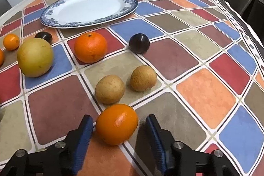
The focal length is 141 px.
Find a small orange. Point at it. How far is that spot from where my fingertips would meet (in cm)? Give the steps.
Where the fingertips would meet: at (120, 118), depth ≈ 12.9 cm
Small orange: at (117, 124), depth ≈ 9.9 cm
Ahead = object depth - fingertip depth = 9.9 - 12.9 = -3.0 cm
Right of the fingertips ≈ -0.2 cm
Down from the fingertips ≈ -0.4 cm
Straight-line distance = √(ahead² + right² + down²) = √((-3.0)² + (-0.2)² + (-0.4)²) = 3.0 cm
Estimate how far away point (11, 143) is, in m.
0.105
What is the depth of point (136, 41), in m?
0.172
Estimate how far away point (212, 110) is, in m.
0.130
